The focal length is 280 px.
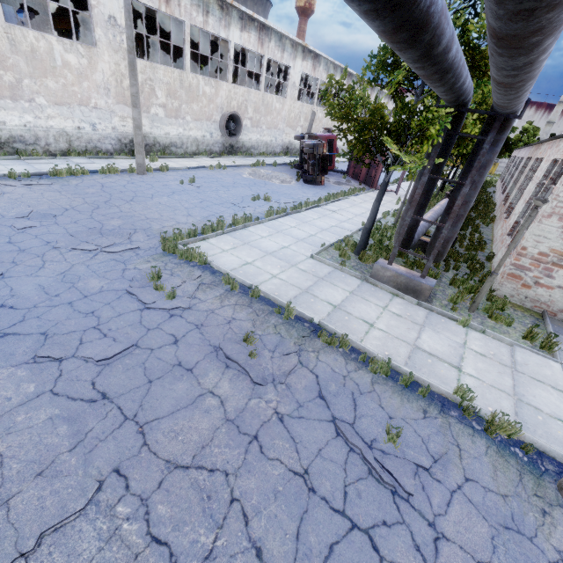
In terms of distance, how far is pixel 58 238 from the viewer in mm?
7848

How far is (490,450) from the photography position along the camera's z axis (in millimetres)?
4508

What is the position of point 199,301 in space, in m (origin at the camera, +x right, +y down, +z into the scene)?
(-1.92, 0.46, 6.57)

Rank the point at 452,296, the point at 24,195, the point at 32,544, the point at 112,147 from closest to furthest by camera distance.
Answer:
1. the point at 32,544
2. the point at 452,296
3. the point at 24,195
4. the point at 112,147

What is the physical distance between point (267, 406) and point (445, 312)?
19.1 feet

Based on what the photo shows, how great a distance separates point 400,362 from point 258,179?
16.3m

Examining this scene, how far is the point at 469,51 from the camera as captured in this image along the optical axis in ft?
21.0

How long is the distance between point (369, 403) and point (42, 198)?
1261 cm

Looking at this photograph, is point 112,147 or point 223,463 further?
point 112,147

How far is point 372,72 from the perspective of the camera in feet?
26.1

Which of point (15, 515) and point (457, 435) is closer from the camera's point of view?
point (15, 515)

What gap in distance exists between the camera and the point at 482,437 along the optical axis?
4.69 metres

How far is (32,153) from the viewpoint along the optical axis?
47.2 feet

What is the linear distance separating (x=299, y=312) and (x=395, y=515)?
3966mm

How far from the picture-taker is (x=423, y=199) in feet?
26.2

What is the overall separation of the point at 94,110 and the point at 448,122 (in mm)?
18311

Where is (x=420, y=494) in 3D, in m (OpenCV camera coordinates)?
(1.86, 2.86, 3.78)

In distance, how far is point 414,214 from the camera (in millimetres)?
8211

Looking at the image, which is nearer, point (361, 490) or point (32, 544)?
point (32, 544)

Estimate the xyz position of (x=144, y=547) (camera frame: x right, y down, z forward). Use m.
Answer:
(-1.41, 2.75, 2.91)

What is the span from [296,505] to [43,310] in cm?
571

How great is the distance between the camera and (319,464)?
153 inches

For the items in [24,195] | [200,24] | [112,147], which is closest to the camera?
[24,195]
